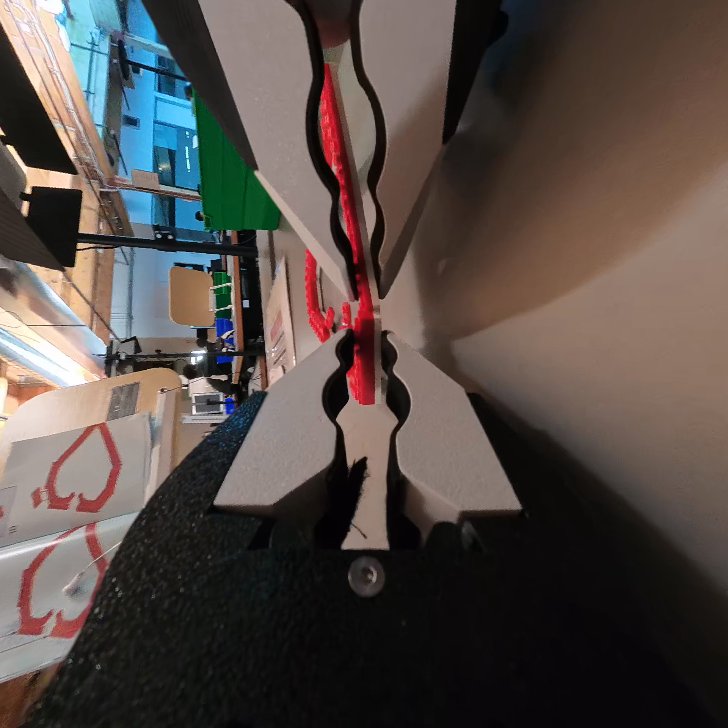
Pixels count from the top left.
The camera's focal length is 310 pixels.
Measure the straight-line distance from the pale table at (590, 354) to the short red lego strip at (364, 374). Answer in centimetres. About 8.6 cm apart.
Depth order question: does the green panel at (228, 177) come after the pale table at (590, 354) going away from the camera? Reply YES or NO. YES
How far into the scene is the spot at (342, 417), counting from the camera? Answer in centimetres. About 25.0 cm from the camera.
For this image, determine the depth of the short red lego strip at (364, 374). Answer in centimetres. About 14.2 cm.
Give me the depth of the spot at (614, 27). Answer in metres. Roughly 0.075 m.
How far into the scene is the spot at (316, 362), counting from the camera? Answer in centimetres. The spot at (316, 362) sits about 10.8 cm away.
